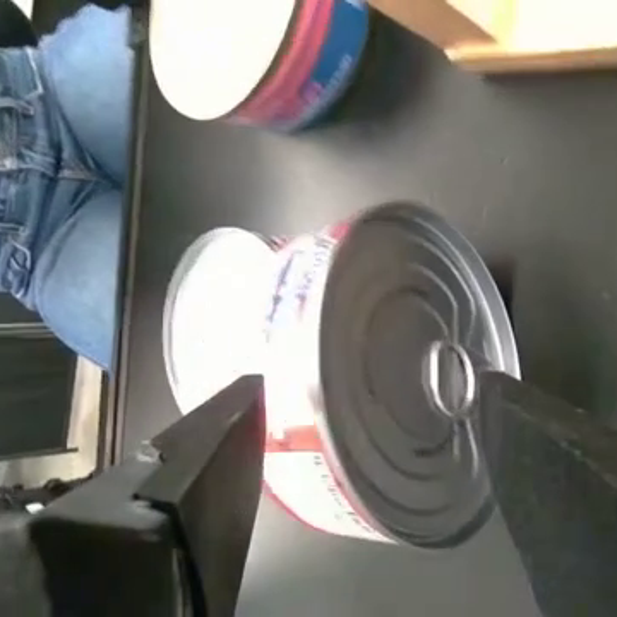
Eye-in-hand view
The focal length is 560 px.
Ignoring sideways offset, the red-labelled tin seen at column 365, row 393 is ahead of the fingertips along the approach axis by 1 centimetre.
